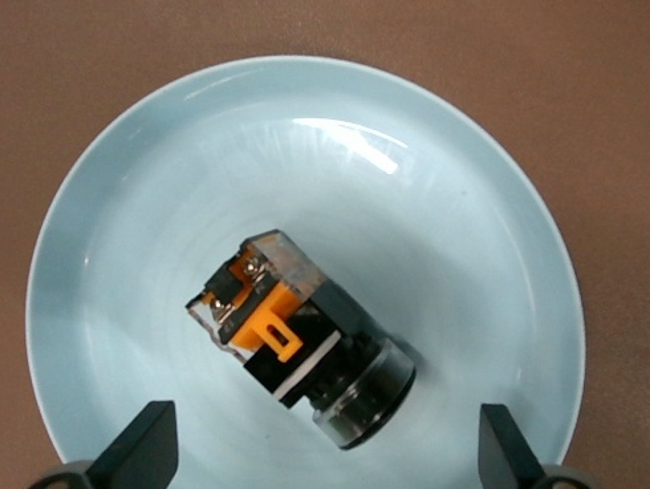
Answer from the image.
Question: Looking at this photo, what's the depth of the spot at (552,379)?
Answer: About 0.158 m.

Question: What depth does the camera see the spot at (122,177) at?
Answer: 0.181 m or so.

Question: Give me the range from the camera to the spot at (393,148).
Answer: Approximately 0.168 m.

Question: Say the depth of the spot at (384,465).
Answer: Roughly 0.184 m from the viewpoint.

